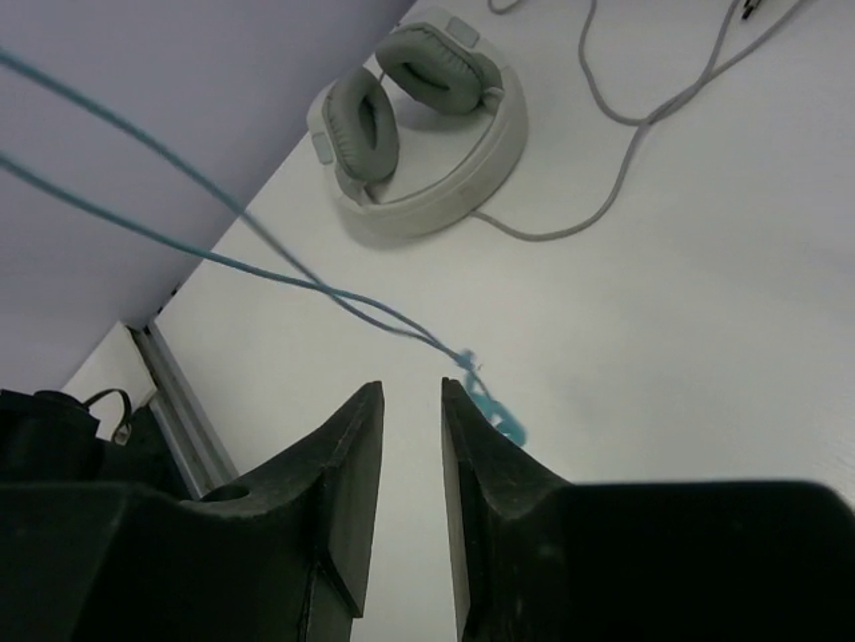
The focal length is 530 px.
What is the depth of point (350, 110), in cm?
45.4
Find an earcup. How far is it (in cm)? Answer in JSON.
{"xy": [357, 107], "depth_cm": 46.3}
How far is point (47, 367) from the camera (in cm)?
65.2
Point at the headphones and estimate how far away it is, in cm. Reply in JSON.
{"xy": [434, 56], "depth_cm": 42.9}
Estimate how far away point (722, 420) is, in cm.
26.4
